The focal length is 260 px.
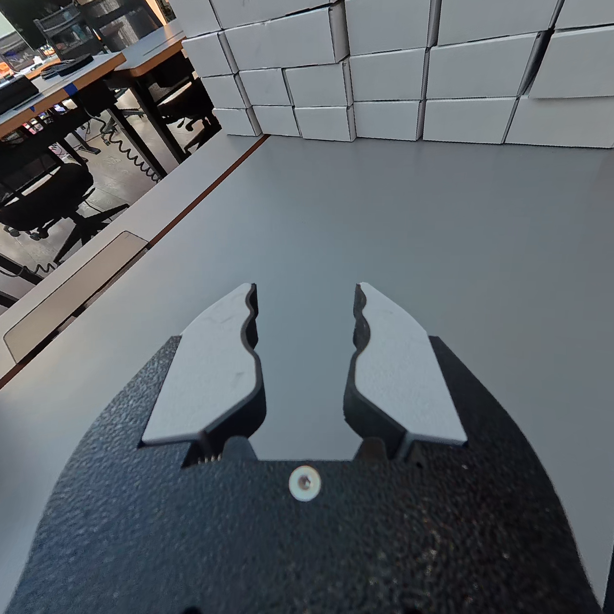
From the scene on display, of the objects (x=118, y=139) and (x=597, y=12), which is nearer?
(x=597, y=12)

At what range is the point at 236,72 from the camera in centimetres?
46.7

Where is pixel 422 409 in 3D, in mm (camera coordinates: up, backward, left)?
(-27, -67, -30)

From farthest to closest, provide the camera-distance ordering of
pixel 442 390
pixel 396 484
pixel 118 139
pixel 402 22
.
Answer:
pixel 118 139, pixel 402 22, pixel 442 390, pixel 396 484

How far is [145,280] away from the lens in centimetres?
39.6

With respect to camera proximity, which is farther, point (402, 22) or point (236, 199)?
point (236, 199)

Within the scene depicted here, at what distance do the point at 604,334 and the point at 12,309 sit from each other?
790 mm

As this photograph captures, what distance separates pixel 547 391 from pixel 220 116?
2.360 ft

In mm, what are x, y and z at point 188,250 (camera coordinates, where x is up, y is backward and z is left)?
(89, -408, 188)

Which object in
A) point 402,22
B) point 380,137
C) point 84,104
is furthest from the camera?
point 84,104

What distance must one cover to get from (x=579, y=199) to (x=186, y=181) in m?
0.62

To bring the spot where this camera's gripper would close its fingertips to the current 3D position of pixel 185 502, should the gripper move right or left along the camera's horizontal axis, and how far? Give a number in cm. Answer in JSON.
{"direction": "left", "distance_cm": 2.1}

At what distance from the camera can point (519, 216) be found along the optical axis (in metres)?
0.28

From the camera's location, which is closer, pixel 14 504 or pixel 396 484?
pixel 396 484

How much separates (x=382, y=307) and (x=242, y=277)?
268mm

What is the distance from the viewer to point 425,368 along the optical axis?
0.255ft

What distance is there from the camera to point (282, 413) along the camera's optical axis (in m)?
0.24

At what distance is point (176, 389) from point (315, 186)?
401mm

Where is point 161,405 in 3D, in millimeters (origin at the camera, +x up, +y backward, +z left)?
(-26, -67, 38)

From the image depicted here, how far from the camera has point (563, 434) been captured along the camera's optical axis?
0.18 m

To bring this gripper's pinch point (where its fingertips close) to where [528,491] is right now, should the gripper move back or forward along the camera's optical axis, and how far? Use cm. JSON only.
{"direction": "back", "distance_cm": 9.2}

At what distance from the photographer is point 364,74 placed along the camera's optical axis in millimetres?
364

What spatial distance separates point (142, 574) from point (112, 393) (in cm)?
33.4

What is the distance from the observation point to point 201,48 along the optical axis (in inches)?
17.99

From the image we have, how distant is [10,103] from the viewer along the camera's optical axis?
1.13 metres

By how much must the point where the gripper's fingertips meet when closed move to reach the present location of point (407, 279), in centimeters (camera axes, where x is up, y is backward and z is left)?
(1.9, -13.4, -10.8)

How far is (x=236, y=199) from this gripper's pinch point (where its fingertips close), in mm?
373
